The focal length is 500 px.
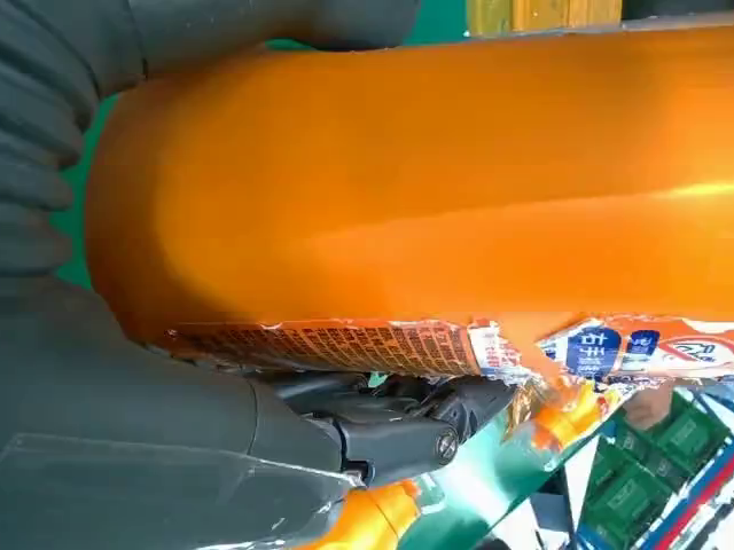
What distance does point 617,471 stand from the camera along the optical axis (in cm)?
257.7

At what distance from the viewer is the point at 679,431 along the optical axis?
8.704 feet

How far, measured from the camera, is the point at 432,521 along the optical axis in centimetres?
60.5

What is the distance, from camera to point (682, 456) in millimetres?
2572

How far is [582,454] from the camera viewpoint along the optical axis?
33.42 inches
